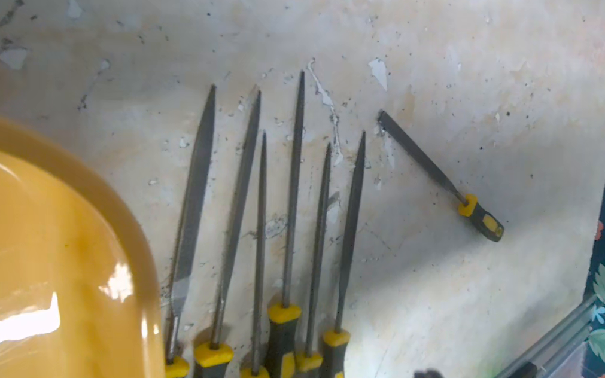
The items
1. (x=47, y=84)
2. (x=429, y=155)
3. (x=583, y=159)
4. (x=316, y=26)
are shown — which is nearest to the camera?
(x=47, y=84)

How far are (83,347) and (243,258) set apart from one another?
0.070m

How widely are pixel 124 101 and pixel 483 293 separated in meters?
0.331

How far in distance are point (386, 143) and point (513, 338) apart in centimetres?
31.4

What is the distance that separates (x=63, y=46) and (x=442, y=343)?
0.323 metres

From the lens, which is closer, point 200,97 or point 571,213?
point 200,97

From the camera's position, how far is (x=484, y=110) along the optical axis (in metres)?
0.298

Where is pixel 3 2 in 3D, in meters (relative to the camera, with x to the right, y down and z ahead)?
(-0.093, -0.057, 0.145)

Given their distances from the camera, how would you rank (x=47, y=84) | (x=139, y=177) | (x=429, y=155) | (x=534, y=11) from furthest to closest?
(x=534, y=11)
(x=429, y=155)
(x=139, y=177)
(x=47, y=84)

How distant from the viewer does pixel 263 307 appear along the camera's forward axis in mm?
228

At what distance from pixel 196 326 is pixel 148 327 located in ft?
0.300

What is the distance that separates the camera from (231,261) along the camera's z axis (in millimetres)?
210

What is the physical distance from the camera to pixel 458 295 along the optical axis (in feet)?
1.102

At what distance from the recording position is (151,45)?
0.168 metres

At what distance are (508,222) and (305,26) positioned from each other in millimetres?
275

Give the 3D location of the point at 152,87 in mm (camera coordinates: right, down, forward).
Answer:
(-58, -39, 172)

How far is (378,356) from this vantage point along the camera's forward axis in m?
0.293

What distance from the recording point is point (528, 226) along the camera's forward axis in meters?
0.387

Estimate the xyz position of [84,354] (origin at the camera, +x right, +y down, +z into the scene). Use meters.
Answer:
(-0.079, 0.058, 0.173)

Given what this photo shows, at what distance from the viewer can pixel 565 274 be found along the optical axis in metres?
0.478

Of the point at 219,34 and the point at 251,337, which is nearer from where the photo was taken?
the point at 219,34

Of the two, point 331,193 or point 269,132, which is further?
point 331,193

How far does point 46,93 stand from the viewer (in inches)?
6.15
